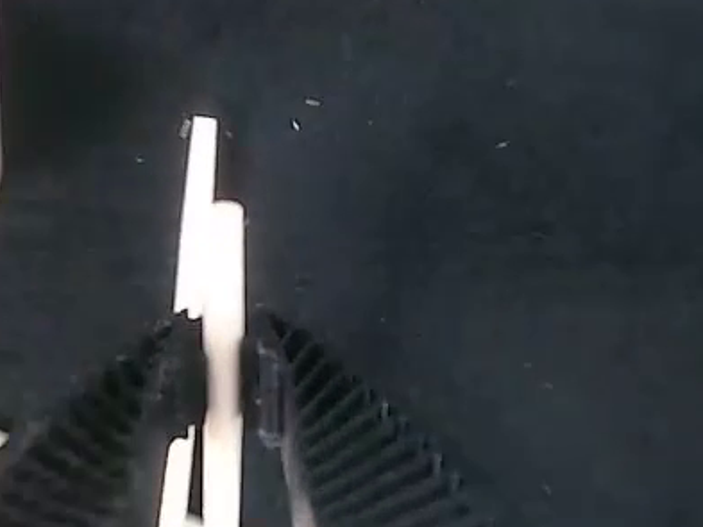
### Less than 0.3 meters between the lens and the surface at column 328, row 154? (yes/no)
yes

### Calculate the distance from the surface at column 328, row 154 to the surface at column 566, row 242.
I get 53 millimeters.

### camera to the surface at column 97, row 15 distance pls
160 millimeters, roughly.

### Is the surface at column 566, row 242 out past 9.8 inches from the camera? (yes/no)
no

